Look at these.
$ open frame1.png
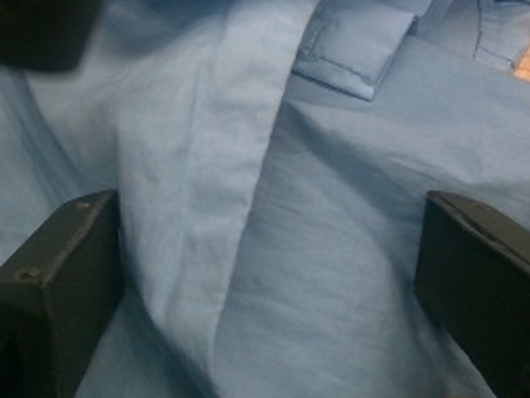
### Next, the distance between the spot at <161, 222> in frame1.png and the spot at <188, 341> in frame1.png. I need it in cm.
2.0

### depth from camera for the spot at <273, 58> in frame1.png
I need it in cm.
8.4

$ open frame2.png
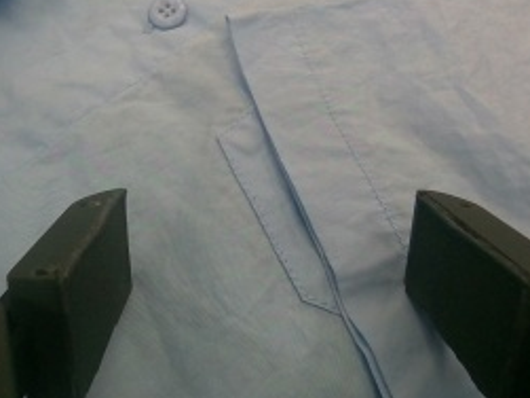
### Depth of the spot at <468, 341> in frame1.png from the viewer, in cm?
7.5

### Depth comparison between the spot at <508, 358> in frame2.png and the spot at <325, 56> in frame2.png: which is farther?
spot at <325, 56> in frame2.png

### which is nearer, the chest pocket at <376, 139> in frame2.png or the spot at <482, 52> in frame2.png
chest pocket at <376, 139> in frame2.png

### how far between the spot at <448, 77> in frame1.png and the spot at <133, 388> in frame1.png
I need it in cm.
9.3

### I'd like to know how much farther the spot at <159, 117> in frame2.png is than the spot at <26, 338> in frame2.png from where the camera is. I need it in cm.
5.3

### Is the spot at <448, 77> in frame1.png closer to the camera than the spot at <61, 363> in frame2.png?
no

